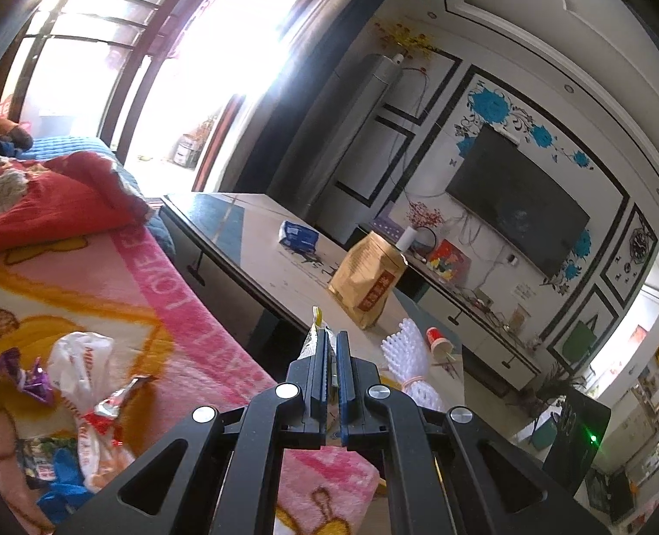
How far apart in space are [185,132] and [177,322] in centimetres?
274.8

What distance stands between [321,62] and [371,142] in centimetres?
91.9

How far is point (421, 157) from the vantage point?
2071 mm

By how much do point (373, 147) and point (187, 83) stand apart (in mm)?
1786

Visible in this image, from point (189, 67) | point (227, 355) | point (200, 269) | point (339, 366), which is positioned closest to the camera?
point (339, 366)

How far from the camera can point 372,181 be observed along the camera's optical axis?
7.530 ft

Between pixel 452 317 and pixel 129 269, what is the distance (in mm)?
1962

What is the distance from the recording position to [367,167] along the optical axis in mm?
2279

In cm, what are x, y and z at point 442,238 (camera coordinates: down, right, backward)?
(-25.0, 95.2, -209.4)

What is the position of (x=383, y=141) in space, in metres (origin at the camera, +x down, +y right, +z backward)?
(-1.137, 0.480, -2.170)

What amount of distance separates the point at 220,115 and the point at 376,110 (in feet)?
4.302

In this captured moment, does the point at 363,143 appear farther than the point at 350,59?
Yes

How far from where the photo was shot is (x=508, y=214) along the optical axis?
1.777 meters

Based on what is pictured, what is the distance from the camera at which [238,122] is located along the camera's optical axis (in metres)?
1.518

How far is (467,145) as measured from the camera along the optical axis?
1.881m

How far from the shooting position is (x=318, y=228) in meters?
2.520

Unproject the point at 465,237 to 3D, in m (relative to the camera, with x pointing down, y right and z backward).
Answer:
(-0.254, 1.142, -2.014)

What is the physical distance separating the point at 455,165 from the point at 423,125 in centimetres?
45.6

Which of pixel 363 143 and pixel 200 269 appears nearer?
pixel 200 269

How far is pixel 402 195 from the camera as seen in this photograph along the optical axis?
2187 mm

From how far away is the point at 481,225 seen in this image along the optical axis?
194.1cm

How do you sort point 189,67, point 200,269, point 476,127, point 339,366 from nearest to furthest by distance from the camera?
point 339,366
point 200,269
point 189,67
point 476,127
